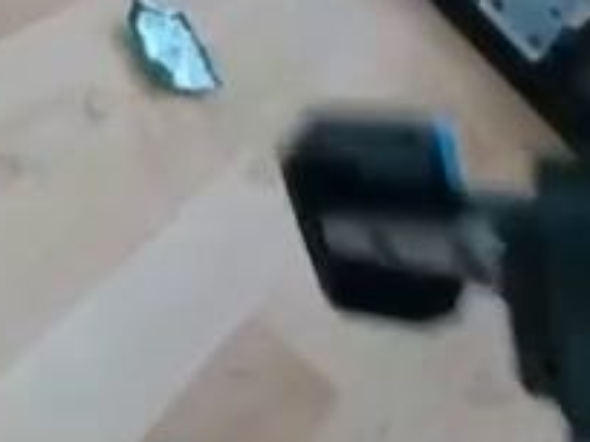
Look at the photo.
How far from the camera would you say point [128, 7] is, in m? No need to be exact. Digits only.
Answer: 0.42
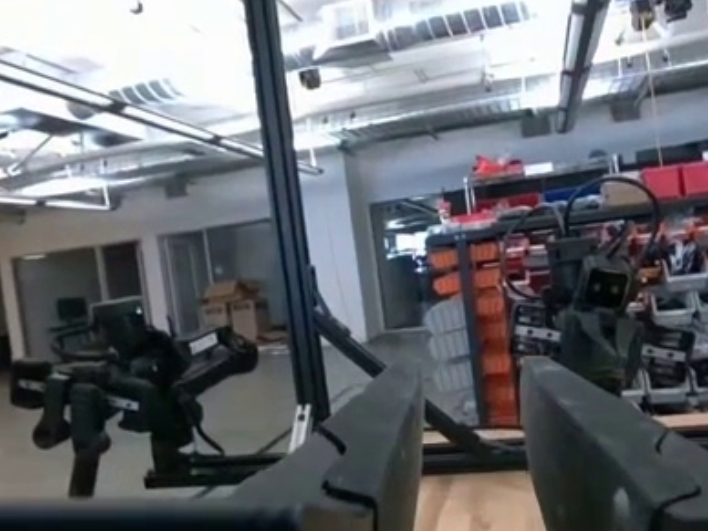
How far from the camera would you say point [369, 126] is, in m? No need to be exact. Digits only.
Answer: 5.07
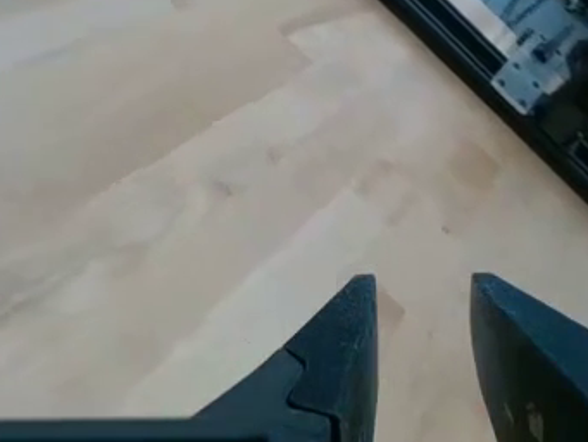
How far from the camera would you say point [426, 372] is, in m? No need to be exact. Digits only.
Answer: 0.37
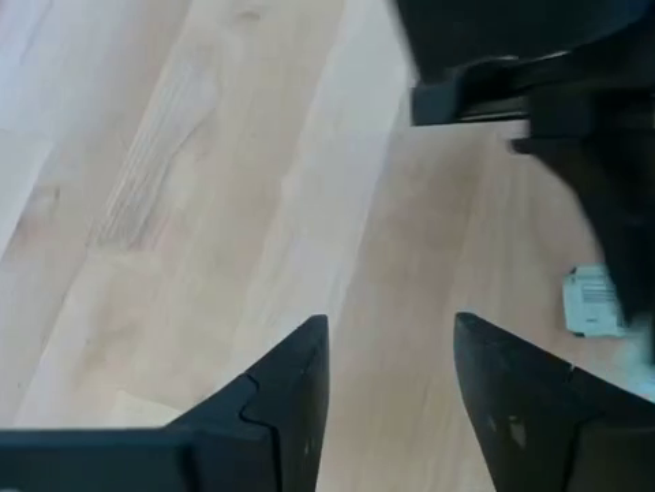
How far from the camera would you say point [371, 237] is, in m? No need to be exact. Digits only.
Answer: 0.22
